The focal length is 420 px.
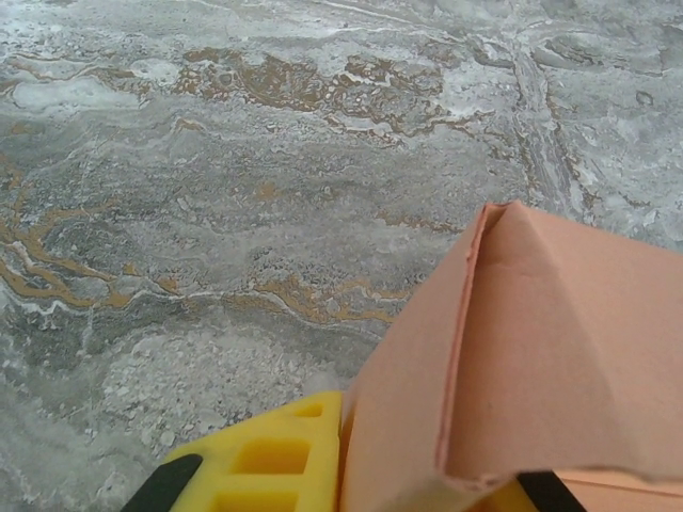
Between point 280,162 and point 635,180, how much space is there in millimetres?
188

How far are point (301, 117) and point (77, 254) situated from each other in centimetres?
9.7

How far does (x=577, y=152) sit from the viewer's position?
0.215 m

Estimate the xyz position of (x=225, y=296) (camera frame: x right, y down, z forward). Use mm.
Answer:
(-40, 13, 140)

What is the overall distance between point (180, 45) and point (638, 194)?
0.761ft

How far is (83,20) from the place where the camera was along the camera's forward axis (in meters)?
0.162

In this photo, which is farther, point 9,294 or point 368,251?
point 368,251

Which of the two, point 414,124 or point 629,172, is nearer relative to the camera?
point 414,124

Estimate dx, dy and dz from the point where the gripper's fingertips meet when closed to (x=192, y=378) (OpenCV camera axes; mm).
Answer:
(-49, 2, 35)

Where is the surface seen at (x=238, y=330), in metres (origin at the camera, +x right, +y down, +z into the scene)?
(-0.035, 0.024, 0.137)

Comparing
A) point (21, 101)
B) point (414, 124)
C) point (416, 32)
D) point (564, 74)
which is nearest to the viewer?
point (21, 101)

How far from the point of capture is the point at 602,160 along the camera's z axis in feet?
0.715

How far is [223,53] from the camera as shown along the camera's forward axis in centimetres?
17.5

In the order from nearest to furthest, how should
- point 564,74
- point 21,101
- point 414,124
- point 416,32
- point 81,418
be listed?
point 81,418
point 21,101
point 414,124
point 416,32
point 564,74

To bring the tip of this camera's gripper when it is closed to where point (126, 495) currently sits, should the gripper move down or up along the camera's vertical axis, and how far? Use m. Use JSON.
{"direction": "down", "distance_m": 0.030}

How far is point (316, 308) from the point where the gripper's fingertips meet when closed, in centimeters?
5.8

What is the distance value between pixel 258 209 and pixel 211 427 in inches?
2.95

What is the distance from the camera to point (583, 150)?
8.52 inches

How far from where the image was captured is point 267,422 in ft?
0.243

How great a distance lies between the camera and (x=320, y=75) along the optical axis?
18.5 centimetres

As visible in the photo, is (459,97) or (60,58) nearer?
(60,58)

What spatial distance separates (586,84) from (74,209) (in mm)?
262

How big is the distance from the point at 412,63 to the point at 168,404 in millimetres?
181

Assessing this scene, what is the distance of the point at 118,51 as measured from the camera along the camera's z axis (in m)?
0.161

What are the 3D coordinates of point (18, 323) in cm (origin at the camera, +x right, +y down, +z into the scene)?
(-9.5, 2.0, 12.0)

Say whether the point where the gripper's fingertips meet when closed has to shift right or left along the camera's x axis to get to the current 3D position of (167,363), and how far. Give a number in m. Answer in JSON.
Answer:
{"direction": "left", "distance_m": 0.056}

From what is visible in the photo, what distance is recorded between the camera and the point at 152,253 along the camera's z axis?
13.8 centimetres
